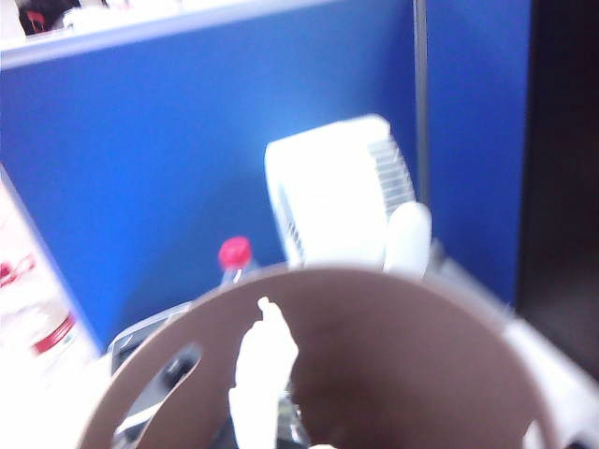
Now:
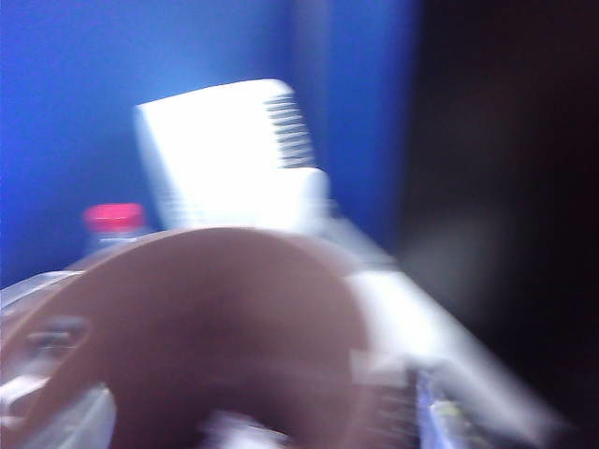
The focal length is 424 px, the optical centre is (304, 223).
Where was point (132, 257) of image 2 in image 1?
[255, 290]
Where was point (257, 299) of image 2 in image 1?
[385, 346]
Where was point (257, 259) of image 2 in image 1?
[386, 300]
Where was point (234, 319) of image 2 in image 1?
[358, 366]
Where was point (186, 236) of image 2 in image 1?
[310, 270]
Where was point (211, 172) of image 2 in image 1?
[336, 207]
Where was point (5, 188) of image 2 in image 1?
[153, 223]
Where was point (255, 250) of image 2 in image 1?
[383, 289]
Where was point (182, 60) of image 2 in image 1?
[311, 100]
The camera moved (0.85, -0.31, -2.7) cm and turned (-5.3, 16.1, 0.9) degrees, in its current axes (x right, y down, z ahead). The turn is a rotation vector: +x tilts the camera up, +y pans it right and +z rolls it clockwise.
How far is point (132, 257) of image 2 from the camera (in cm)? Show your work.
Match in image 1: (255, 290)
Lens distortion: small
Without the rotation = (255, 290) rotated by (5.3, -16.1, -0.9) degrees = (129, 255)
Disparity in x = 129 - 132 = -3 px, too small to triangulate
Estimated depth ≈ 28.1 cm
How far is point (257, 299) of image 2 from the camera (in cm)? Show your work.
Match in image 1: (385, 346)
Lens distortion: small
Without the rotation = (385, 346) rotated by (5.3, -16.1, -0.9) degrees = (266, 303)
Disparity in x = 266 - 257 = 9 px, too small to triangulate
Estimated depth ≈ 31.8 cm
